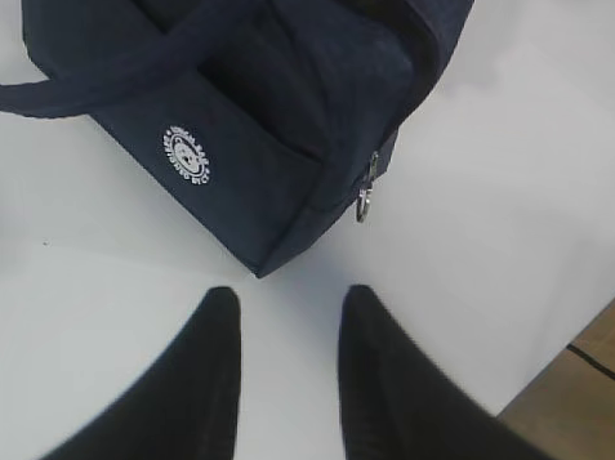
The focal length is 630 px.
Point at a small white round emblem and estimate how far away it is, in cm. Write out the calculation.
Position in the image: (186, 156)
Endpoints: (167, 130), (207, 182)
Size in pixels = √((207 - 167)² + (182 - 130)²) = 66 px
Real size ≈ 3.4 cm
Distance = focal length × real size / size in pixels = 630 × 3.4 / 66 = 32.5 cm
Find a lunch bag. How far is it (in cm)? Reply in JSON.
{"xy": [249, 27], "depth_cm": 23.5}
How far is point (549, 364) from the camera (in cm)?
37.3
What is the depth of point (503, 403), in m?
0.359
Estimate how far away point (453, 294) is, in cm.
38.3
